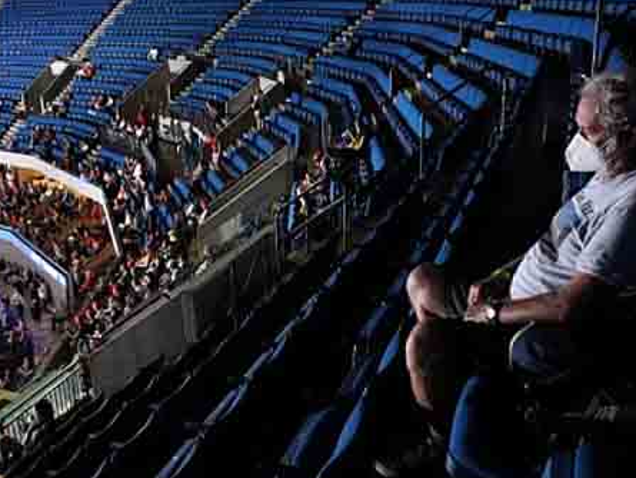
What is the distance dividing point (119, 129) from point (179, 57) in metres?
2.57

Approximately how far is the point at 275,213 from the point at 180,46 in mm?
11179

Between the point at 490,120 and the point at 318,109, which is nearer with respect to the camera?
the point at 490,120

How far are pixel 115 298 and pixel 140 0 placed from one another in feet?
39.3

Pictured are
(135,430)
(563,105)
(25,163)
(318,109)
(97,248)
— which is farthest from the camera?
(25,163)

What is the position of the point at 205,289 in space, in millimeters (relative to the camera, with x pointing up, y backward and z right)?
(-378, -5792, -843)

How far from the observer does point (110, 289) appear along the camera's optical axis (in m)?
9.53

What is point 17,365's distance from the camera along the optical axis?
1014 cm

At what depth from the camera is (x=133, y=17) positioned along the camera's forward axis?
18.4m

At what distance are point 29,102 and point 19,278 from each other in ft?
18.2

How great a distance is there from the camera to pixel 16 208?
1484 centimetres

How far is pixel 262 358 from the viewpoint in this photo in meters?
2.92

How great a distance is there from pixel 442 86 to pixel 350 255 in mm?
3869

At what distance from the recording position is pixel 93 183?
41.3 feet

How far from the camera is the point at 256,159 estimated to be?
987cm

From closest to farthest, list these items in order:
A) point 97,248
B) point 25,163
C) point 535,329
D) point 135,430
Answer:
point 535,329, point 135,430, point 97,248, point 25,163

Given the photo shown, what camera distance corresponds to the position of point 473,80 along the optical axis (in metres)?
6.82

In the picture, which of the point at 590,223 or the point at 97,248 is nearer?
the point at 590,223

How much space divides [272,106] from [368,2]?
11.4ft

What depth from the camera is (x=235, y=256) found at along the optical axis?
19.3 ft

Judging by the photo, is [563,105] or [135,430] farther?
[563,105]

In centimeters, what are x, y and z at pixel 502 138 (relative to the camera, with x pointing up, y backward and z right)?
(54, -425, 99)

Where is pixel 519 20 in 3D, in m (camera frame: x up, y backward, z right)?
(2.36, -8.63, 2.18)
